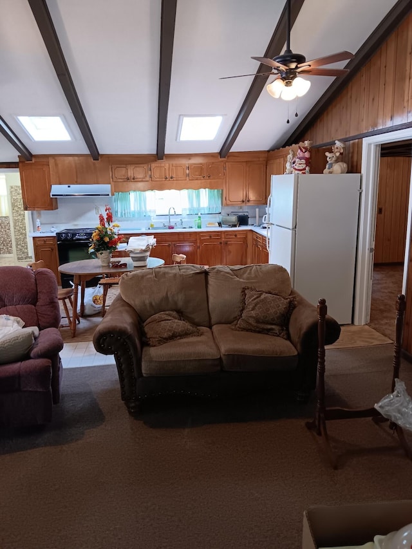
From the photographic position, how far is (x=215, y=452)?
257cm

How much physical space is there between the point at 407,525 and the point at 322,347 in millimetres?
1245

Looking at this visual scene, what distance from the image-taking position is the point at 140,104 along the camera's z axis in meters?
5.46

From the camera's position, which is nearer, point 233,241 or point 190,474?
point 190,474

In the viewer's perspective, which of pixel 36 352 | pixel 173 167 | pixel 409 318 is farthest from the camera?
pixel 173 167

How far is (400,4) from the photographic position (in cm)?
369

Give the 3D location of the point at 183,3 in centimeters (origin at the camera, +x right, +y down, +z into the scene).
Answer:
(-20, -241, 373)

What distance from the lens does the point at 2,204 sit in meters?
9.18

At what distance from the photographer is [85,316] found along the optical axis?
5227mm

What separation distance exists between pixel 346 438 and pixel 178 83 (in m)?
4.22

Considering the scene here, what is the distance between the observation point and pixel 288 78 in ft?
10.7

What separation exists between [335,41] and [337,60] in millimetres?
1508

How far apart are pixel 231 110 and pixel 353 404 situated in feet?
13.9

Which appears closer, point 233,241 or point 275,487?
point 275,487

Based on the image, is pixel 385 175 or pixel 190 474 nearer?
pixel 190 474

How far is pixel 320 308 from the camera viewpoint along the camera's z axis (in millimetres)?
2564

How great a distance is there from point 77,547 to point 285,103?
5.36 meters

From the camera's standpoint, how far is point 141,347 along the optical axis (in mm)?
2963

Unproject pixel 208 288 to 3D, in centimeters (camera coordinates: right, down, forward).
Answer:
(2, 12, 350)

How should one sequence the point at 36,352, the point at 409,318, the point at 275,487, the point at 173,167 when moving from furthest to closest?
the point at 173,167 > the point at 409,318 > the point at 36,352 > the point at 275,487

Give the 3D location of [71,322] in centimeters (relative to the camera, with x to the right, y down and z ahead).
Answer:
(-151, 54, 470)

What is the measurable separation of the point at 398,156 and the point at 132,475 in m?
7.63

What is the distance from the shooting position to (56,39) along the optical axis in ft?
13.3
